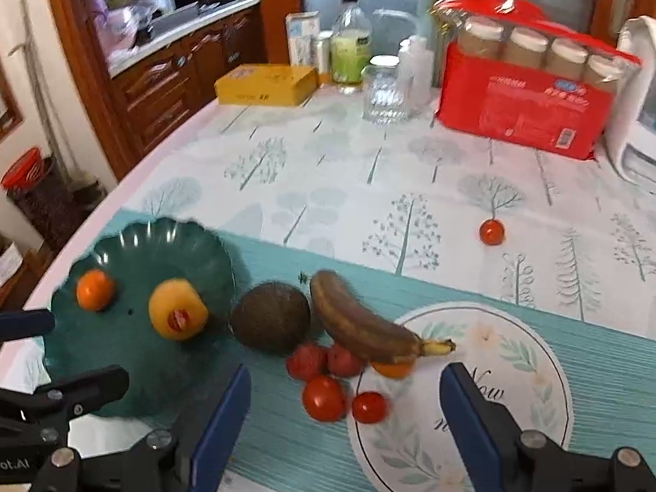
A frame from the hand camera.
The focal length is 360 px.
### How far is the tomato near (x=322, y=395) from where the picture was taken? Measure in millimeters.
That's 256 millimeters.

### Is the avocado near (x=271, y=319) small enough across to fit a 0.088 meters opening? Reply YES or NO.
YES

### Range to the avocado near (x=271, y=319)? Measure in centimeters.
I'd say 27 centimeters.

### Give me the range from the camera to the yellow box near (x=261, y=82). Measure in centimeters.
I'd estimate 58 centimeters.

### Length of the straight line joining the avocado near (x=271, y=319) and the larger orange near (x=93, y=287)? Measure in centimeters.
roughly 21 centimeters

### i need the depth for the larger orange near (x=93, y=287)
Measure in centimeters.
The depth is 31 centimeters.

